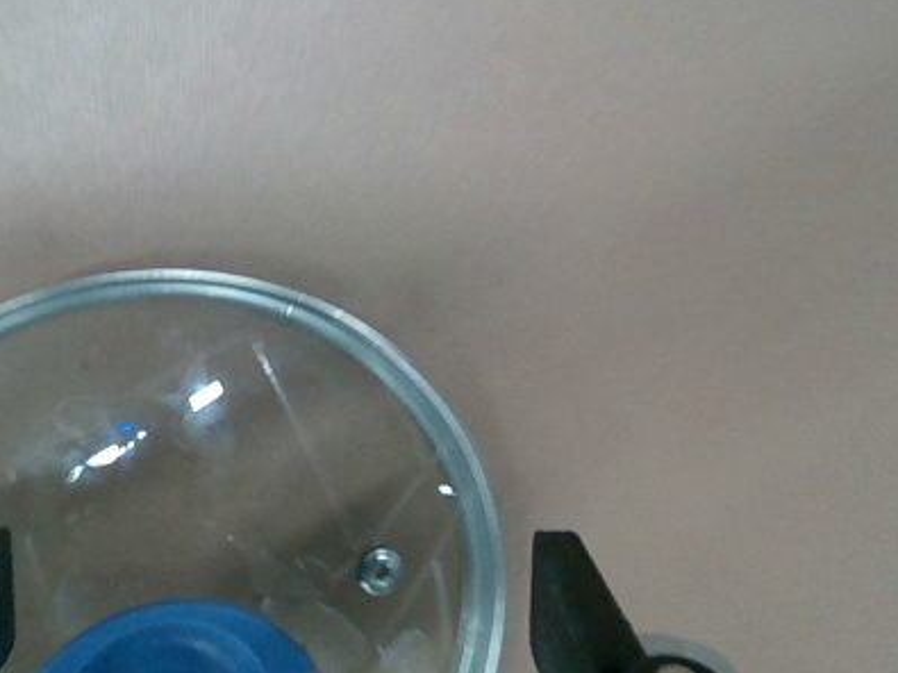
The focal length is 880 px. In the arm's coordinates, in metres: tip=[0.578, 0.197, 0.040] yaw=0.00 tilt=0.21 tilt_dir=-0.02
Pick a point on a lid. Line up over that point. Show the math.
Lid: at (180, 433)
Going straight down, the gripper lands at: (250, 463)
Error right in the picture ≈ -0.016 m
Error up in the picture ≈ 0.009 m
Picture right, in the arm's axes = (cos(yaw), sin(yaw)) = (cos(0.00), sin(0.00)) = (1.000, 0.000)
Picture up, in the arm's axes = (-sin(yaw), cos(yaw)) = (0.000, 1.000)
Move = error right × picture right + error up × picture up = -0.016 × (1.000, 0.000) + 0.009 × (0.000, 1.000) = (-0.016, 0.009) m
Target = tip + move = (0.578, 0.197) + (-0.016, 0.009) = (0.562, 0.206) m
Length of the move = √((-0.016)² + 0.009²) = 0.018 m
Lined up to begin with (within 0.02 m)? 0.018 < 0.02, so yes
